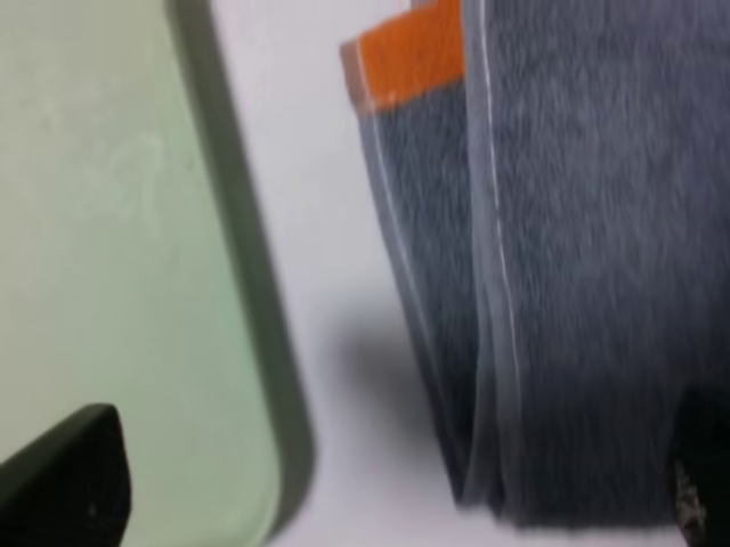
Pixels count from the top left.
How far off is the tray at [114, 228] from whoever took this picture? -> 19.1 cm.
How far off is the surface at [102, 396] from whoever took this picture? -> 20.0 cm.
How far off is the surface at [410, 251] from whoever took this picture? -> 17.8 cm.
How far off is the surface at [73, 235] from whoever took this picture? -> 19.3 cm.
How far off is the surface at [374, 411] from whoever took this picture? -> 19.6 cm.
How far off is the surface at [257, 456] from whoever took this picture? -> 19.8 cm.
